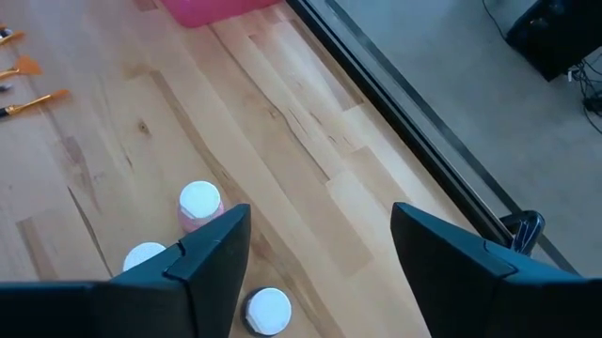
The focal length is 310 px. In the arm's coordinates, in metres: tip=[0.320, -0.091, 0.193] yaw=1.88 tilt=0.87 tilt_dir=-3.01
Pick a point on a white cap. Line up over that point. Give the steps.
White cap: pixel (268, 306)
Going straight down, the gripper lands at: (266, 287)
Offset right in the picture ≈ -0.008 m
Offset up in the picture ≈ -0.023 m
Picture right, in the arm's axes = (cos(yaw), sin(yaw)) = (cos(1.88), sin(1.88)) = (-0.304, 0.953)
Picture up, in the arm's axes = (-sin(yaw), cos(yaw)) = (-0.953, -0.304)
Move = offset right × picture right + offset up × picture up = -0.008 × (-0.304, 0.953) + (-0.023) × (-0.953, -0.304) = (0.024, -0.001) m
Target = tip + move = (0.320, -0.091) + (0.024, -0.001) = (0.344, -0.092) m
Distance to move = √(0.024² + (-0.001)²) = 0.024 m
Lined up already (within 0.02 m)? 0.024 ≥ 0.02, so no
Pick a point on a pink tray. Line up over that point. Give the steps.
Pink tray: pixel (195, 13)
Going straight down, the gripper lands at: (266, 287)
Offset right in the picture ≈ -0.117 m
Offset up in the picture ≈ 0.331 m
Picture right, in the arm's axes = (cos(yaw), sin(yaw)) = (cos(1.88), sin(1.88)) = (-0.304, 0.953)
Picture up, in the arm's axes = (-sin(yaw), cos(yaw)) = (-0.953, -0.304)
Move = offset right × picture right + offset up × picture up = -0.117 × (-0.304, 0.953) + 0.331 × (-0.953, -0.304) = (-0.280, -0.212) m
Target = tip + move = (0.320, -0.091) + (-0.280, -0.212) = (0.040, -0.303) m
Distance to move = √((-0.280)² + (-0.212)²) = 0.351 m
Lined up already (within 0.02 m)? 0.351 ≥ 0.02, so no
